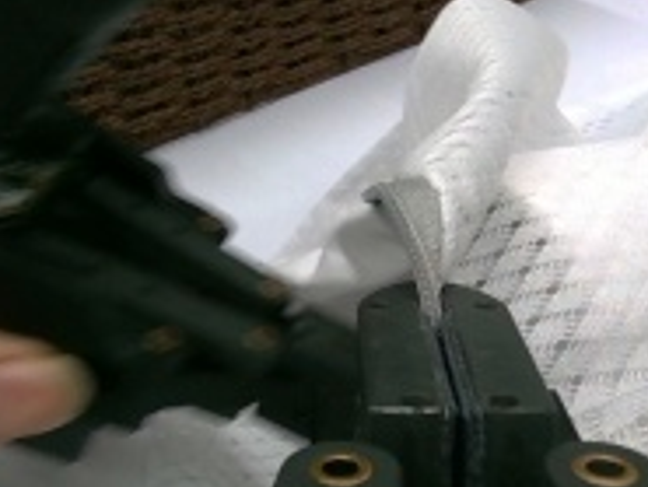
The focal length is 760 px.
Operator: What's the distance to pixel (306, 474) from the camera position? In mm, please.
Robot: I'd estimate 69mm.
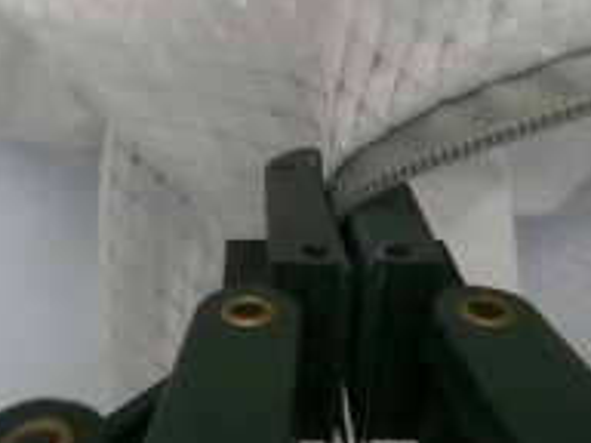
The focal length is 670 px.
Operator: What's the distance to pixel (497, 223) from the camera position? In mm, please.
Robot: I'd estimate 148mm.
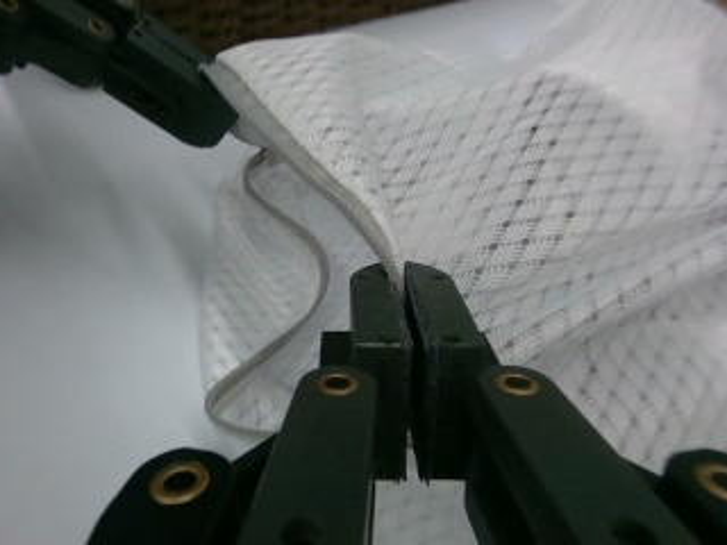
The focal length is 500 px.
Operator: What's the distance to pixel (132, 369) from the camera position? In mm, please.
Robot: I'd estimate 164mm.
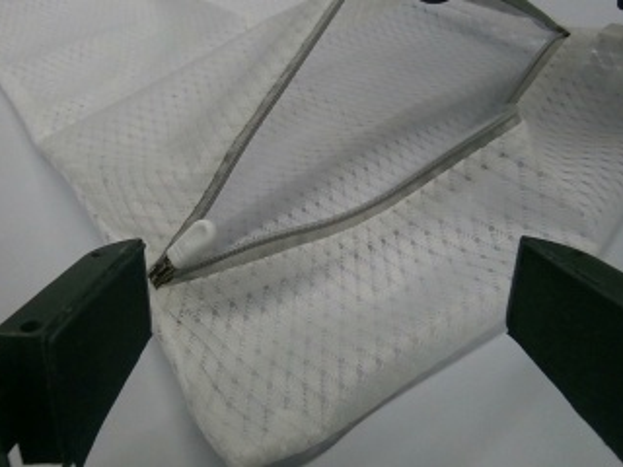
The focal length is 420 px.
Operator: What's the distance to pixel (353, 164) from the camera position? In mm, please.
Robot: I'd estimate 185mm.
